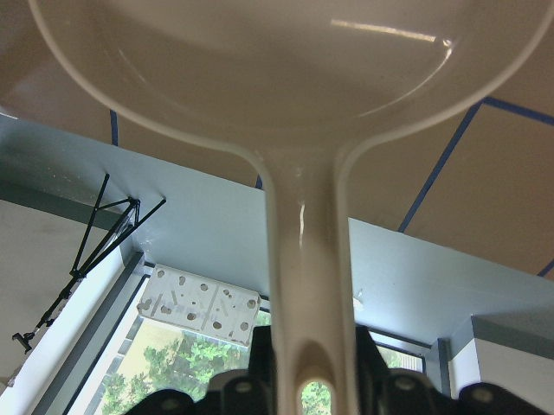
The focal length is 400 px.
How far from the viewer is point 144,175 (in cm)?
169.9

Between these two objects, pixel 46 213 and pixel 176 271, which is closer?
pixel 46 213

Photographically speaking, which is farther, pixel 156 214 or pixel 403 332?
pixel 403 332

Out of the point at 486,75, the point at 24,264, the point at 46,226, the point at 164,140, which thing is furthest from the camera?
the point at 46,226

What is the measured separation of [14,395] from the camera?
4.485ft

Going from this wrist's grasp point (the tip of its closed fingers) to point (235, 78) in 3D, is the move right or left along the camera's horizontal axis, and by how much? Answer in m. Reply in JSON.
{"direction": "left", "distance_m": 0.035}

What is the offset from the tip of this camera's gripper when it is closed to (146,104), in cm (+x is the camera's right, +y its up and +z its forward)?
(-7.4, 10.6, 2.5)

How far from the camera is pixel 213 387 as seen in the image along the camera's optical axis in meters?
0.117

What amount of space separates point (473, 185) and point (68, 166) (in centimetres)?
169.9

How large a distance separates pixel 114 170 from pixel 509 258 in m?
1.541

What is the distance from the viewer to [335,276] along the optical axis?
0.141 meters

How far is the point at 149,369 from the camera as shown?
1887 mm

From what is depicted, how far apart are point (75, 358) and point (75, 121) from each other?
1.430 metres

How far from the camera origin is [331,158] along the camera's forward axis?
15.0 centimetres

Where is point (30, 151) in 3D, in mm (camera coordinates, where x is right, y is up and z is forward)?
(-1084, 251, 1748)

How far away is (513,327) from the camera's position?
6.268 ft

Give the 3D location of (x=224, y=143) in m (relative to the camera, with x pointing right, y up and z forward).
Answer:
(-0.022, 0.027, 0.161)

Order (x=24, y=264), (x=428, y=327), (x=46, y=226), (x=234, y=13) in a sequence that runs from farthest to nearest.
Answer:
(x=428, y=327), (x=46, y=226), (x=24, y=264), (x=234, y=13)

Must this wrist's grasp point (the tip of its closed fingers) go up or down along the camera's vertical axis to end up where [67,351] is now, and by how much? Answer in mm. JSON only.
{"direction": "down", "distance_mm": 538}

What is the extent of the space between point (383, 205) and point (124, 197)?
1.483 metres

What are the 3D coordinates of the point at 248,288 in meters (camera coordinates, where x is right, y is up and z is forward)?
(-0.158, -0.411, 2.082)

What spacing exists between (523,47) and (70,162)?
6.165 ft

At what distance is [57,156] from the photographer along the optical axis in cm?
172.9

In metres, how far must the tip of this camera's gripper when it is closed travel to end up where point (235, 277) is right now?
1.920

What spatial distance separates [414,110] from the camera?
18.0cm

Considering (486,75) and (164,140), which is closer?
(486,75)

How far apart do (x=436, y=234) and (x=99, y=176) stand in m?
1.547
